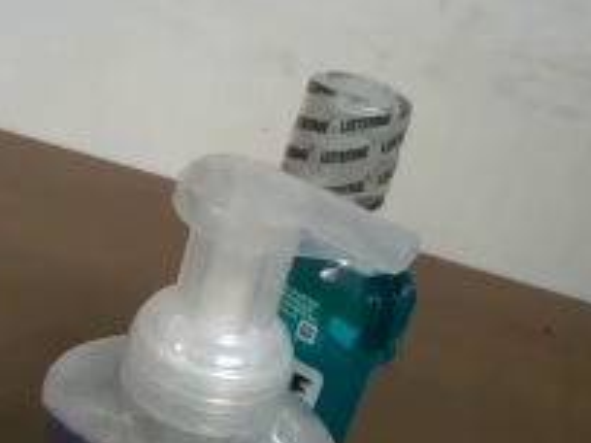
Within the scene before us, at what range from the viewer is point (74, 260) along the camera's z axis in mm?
499

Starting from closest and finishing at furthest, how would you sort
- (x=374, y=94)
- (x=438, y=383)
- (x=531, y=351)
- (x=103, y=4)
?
(x=374, y=94)
(x=438, y=383)
(x=531, y=351)
(x=103, y=4)

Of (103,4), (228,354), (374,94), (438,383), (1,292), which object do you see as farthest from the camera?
(103,4)

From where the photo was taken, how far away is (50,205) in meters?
0.553

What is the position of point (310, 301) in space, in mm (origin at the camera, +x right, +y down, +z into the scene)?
(3, 24, 280)

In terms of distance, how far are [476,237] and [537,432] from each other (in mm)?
183

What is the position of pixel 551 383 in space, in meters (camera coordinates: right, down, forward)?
(0.135, 0.087, 0.527)

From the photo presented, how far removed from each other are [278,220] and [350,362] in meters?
0.086

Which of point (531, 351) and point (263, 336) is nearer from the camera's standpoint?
point (263, 336)

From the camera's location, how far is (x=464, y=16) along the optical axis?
58.4 cm

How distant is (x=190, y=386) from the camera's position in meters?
0.220

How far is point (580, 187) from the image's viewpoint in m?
0.615

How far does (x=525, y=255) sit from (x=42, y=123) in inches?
13.00

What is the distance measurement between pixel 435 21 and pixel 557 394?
0.745 ft

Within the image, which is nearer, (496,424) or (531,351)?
(496,424)

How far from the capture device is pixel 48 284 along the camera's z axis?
0.473m

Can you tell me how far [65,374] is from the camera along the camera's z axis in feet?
0.810

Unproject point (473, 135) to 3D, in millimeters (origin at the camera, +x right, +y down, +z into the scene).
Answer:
(106, -52, 610)

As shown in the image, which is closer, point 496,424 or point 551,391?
point 496,424

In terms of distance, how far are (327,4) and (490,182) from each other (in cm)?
15.1

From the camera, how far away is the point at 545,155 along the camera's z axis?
610 mm

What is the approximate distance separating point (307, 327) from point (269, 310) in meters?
0.059

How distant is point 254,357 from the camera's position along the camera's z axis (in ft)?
0.734
